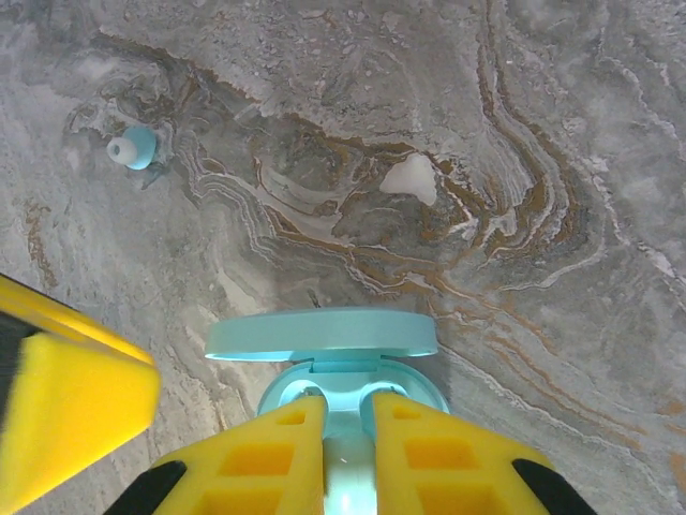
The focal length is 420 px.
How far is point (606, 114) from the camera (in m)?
0.129
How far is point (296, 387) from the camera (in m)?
0.115
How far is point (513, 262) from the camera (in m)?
0.126
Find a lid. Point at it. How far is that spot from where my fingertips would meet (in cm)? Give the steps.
Where the fingertips would meet: at (349, 416), depth ≈ 9.3 cm
Lid: at (329, 333), depth ≈ 8.9 cm
Forward = object depth - fingertip depth = 8.9 - 9.3 = -0.4 cm
Right of the fingertips ≈ -0.4 cm
Down from the fingertips ≈ -2.0 cm
Straight-line distance = √(forward² + right² + down²) = √((-0.4)² + (-0.4)² + (-2.0)²) = 2.1 cm
